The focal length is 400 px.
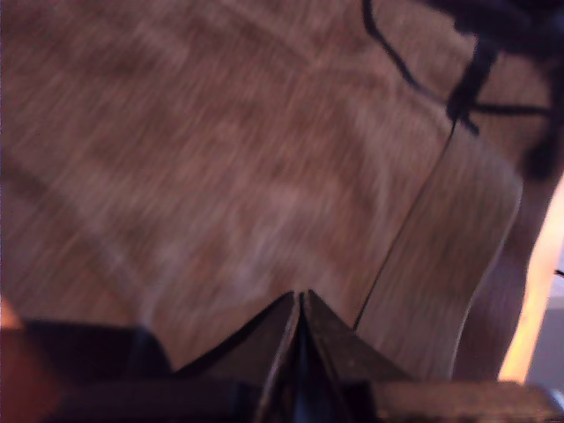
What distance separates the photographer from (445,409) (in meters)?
0.052

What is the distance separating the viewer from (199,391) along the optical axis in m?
0.056

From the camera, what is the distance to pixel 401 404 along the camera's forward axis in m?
0.053

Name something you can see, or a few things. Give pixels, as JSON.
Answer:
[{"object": "underwear", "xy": [219, 175]}]

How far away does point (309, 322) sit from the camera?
0.353 feet

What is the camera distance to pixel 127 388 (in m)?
0.058

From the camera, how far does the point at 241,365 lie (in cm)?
8.4

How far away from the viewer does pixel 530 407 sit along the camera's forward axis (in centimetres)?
5.2

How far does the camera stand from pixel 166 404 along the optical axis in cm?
5.4
